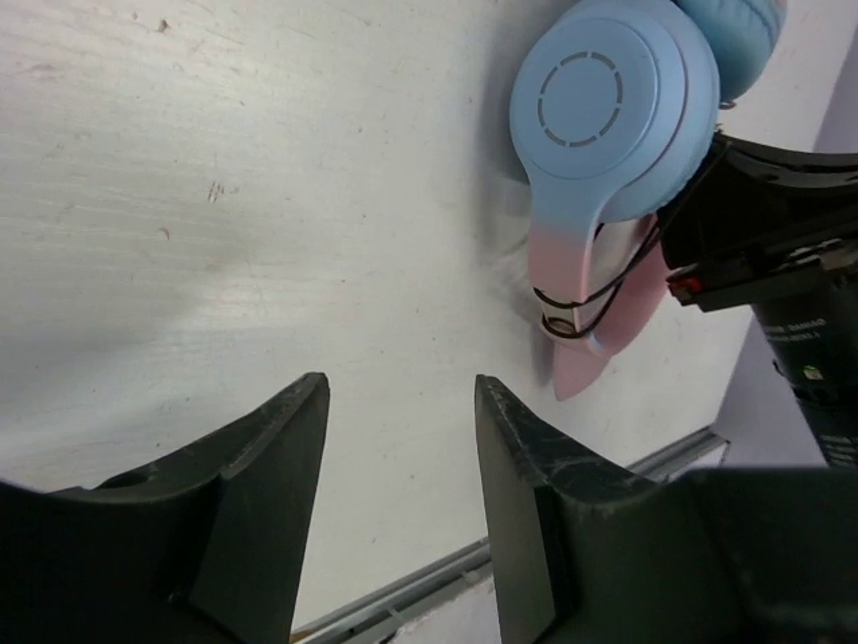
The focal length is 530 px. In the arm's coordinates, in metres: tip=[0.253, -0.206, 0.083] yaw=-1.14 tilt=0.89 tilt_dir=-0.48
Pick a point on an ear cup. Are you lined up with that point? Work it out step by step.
Ear cup: pixel (740, 30)
Spot straight below the gripper: (278, 323)
Offset right in the picture ≈ 0.165 m
Offset up in the picture ≈ 0.101 m
Picture right, in the arm's axes = (cos(yaw), sin(yaw)) = (cos(-1.14), sin(-1.14)) = (0.418, -0.909)
Picture up, in the arm's axes = (-sin(yaw), cos(yaw)) = (0.909, 0.418)
Move = offset right × picture right + offset up × picture up = 0.165 × (0.418, -0.909) + 0.101 × (0.909, 0.418) = (0.161, -0.108) m
Goal = tip + move = (0.253, -0.206) + (0.161, -0.108) = (0.414, -0.314) m
Length of the move = √(0.161² + (-0.108)²) = 0.194 m
Lined up (within 0.02 m)? 0.194 ≥ 0.02, so no
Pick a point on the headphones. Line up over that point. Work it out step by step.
Headphones: pixel (621, 90)
Spot straight below the gripper: (278, 323)
Offset right in the picture ≈ 0.112 m
Offset up in the picture ≈ 0.079 m
Picture right, in the arm's axes = (cos(yaw), sin(yaw)) = (cos(-1.14), sin(-1.14)) = (0.418, -0.909)
Picture up, in the arm's axes = (-sin(yaw), cos(yaw)) = (0.909, 0.418)
Move = offset right × picture right + offset up × picture up = 0.112 × (0.418, -0.909) + 0.079 × (0.909, 0.418) = (0.119, -0.069) m
Goal = tip + move = (0.253, -0.206) + (0.119, -0.069) = (0.372, -0.275) m
Length of the move = √(0.119² + (-0.069)²) = 0.138 m
Lined up to begin with (within 0.02 m)? 0.138 ≥ 0.02, so no
